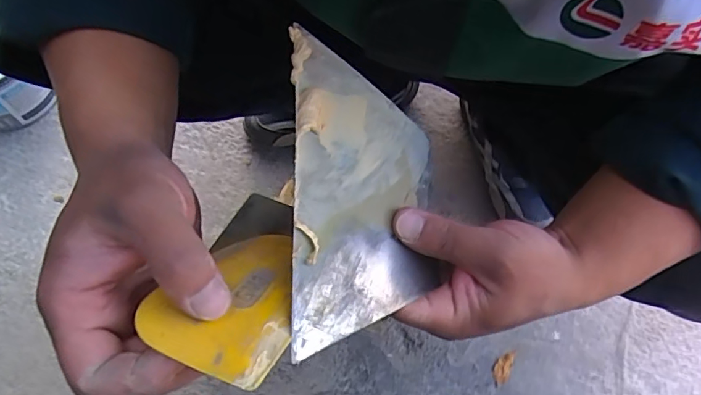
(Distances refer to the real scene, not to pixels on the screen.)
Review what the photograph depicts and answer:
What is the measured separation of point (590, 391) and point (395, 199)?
492 millimetres

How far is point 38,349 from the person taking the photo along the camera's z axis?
0.59 m

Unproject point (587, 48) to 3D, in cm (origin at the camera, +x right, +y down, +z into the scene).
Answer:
(12.4, -7.8, 25.8)

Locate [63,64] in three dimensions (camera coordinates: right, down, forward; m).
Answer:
(-0.164, -0.076, 0.281)

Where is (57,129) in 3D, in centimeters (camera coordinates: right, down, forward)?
(-44.2, -10.3, 74.3)

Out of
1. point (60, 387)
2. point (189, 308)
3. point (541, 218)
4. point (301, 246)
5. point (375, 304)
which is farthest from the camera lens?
point (541, 218)

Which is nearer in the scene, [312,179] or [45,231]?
[312,179]

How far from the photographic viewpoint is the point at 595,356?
2.091 feet

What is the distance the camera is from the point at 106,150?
0.814ft

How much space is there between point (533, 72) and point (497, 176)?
388 mm

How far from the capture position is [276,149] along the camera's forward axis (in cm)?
74.2

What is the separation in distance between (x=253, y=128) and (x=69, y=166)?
272 millimetres

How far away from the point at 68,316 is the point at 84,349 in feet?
0.05

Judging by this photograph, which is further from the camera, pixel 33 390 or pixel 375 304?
pixel 33 390

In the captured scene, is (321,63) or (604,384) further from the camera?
(604,384)

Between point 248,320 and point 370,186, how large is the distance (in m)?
0.10

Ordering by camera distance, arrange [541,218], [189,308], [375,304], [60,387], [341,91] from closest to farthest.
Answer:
1. [189,308]
2. [375,304]
3. [341,91]
4. [60,387]
5. [541,218]

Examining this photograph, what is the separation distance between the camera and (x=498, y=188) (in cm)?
68.8

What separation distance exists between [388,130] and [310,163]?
6.9 centimetres

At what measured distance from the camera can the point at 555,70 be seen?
29.8 cm

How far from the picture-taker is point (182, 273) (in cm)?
20.6

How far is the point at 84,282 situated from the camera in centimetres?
21.5

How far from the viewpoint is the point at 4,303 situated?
62.3cm
